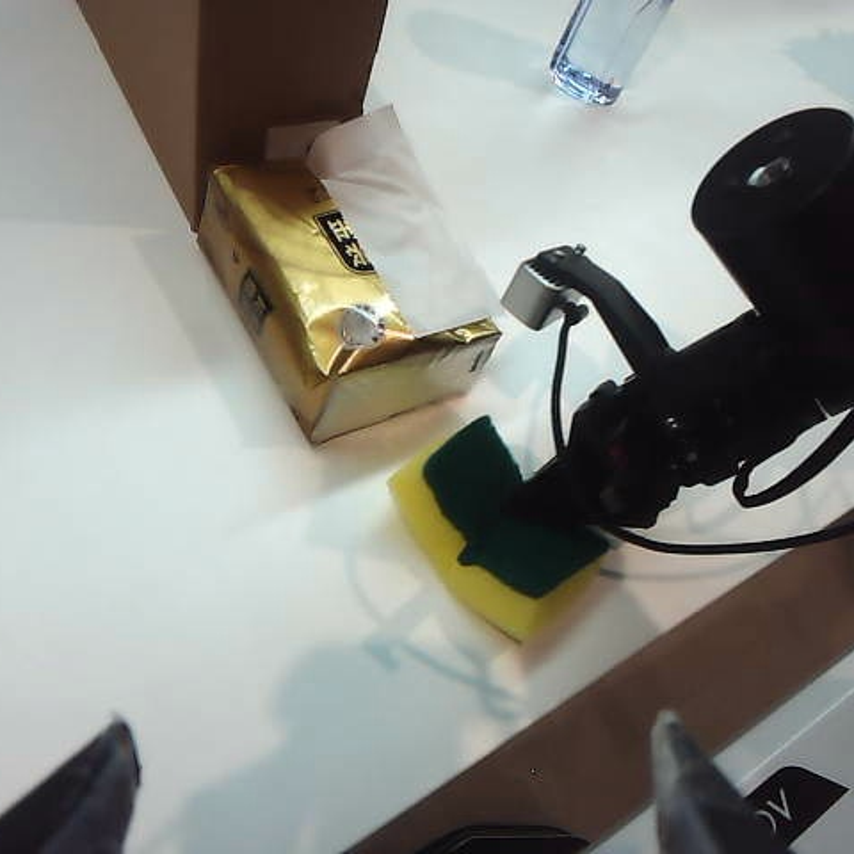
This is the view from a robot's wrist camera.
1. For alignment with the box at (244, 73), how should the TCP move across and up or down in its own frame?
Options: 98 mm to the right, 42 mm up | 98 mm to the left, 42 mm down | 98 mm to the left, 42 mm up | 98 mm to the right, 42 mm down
98 mm to the left, 42 mm up
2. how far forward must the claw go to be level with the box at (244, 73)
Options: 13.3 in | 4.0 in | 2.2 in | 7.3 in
13.3 in
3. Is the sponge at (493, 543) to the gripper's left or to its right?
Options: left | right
right
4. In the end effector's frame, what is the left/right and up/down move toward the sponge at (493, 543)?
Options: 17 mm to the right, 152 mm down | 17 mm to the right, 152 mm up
17 mm to the right, 152 mm down
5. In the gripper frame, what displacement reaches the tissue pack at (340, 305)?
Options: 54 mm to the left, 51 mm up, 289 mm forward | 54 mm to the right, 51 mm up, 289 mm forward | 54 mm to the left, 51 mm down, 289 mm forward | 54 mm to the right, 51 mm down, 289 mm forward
54 mm to the left, 51 mm down, 289 mm forward
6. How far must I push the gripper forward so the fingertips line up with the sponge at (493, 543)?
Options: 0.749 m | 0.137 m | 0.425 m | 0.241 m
0.241 m
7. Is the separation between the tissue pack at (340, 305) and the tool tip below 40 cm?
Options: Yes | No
Yes
